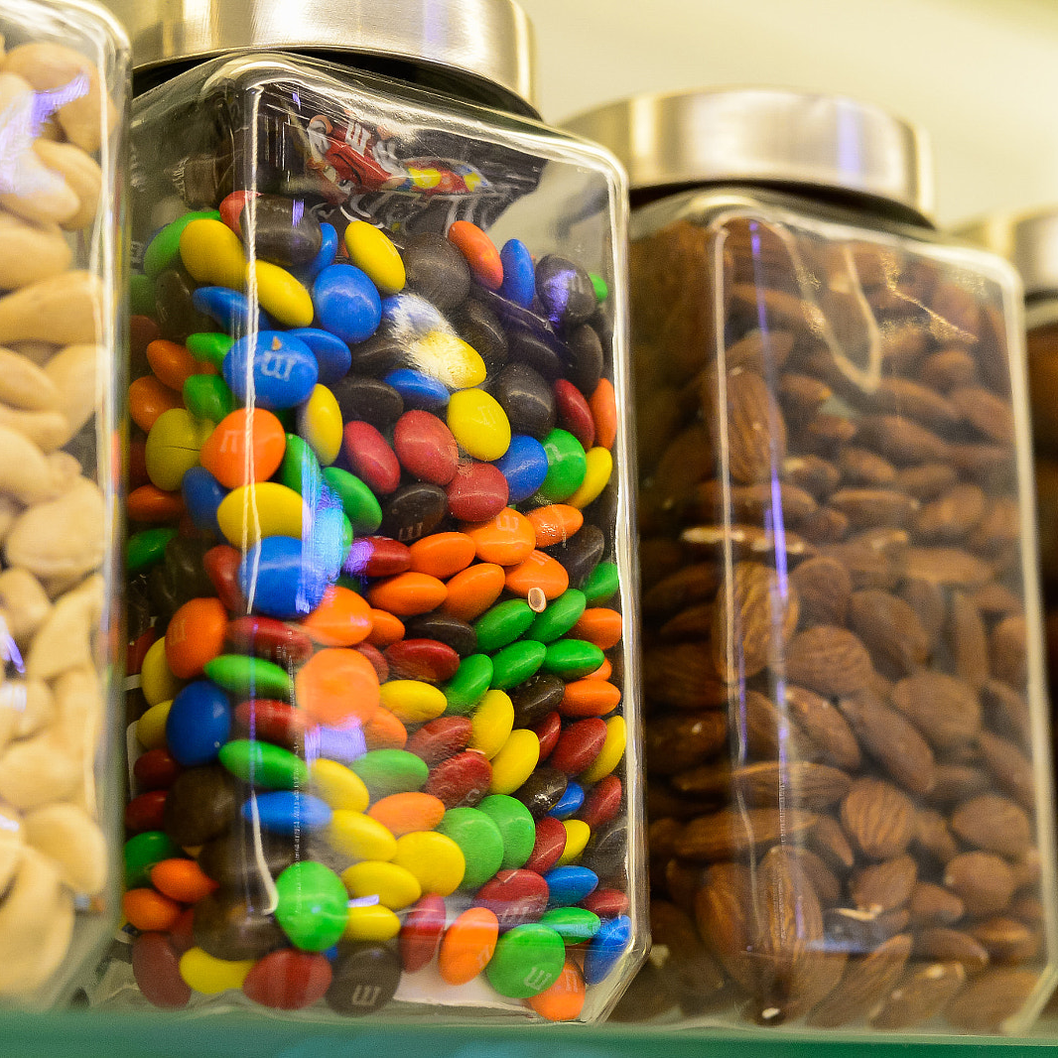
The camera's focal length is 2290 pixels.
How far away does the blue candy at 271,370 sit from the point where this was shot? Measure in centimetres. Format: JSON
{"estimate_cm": 33.4}

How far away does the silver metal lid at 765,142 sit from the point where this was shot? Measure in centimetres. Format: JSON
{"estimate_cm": 43.1}

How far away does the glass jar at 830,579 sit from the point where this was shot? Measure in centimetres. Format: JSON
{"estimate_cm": 39.8}

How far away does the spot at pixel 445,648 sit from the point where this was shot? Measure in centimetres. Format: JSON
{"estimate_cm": 33.9}

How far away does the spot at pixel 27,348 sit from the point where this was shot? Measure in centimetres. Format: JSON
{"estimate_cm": 32.5}

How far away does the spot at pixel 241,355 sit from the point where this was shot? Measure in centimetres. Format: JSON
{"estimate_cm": 33.5}

